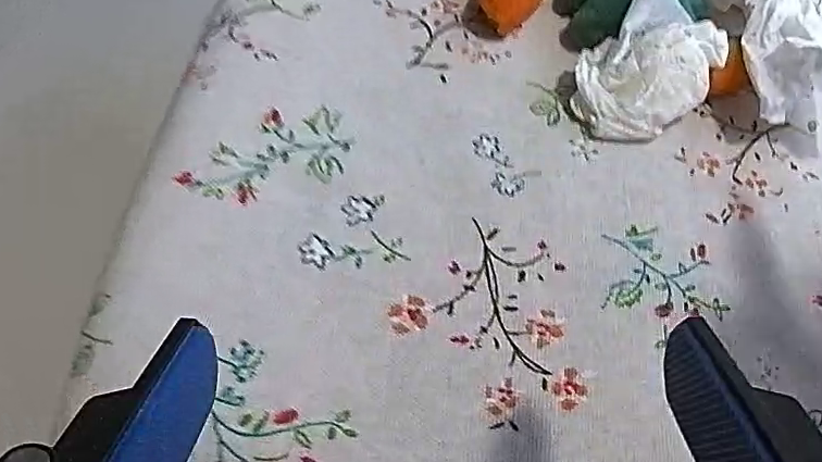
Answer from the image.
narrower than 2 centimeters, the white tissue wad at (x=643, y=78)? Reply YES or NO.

NO

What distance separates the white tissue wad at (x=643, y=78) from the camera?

about 21.2 centimeters

